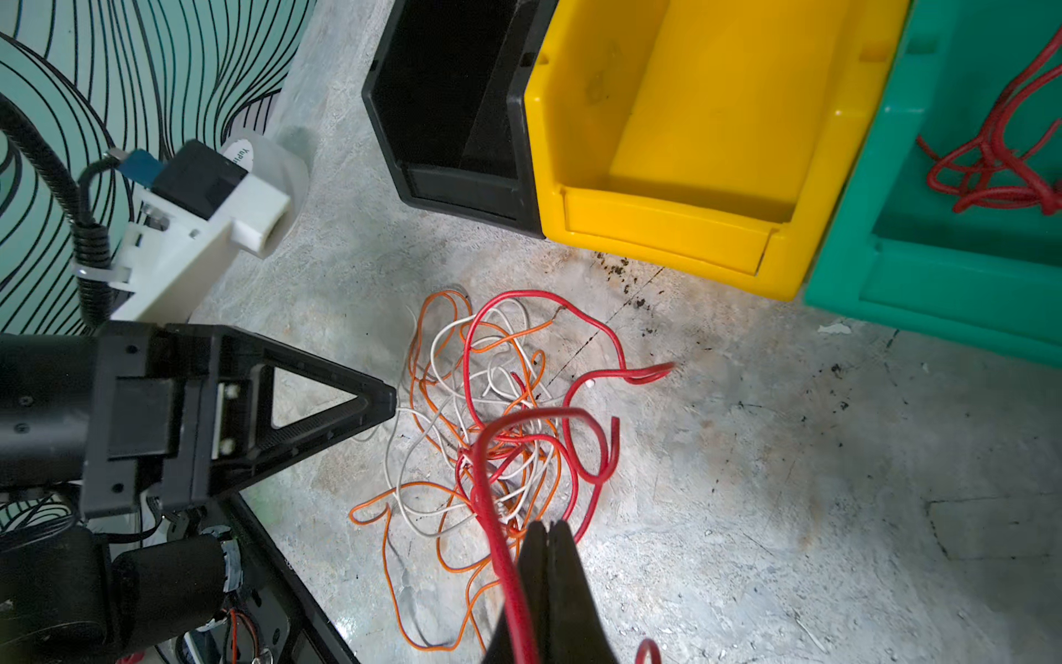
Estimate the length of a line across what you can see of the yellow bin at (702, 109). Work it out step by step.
True size ≈ 12.0 cm
Opposite edges: (534, 70), (856, 153)
Size in the image = √((856 − 534)² + (153 − 70)²) = 333 px
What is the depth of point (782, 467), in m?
0.161
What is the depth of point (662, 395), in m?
0.189
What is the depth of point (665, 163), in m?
0.206
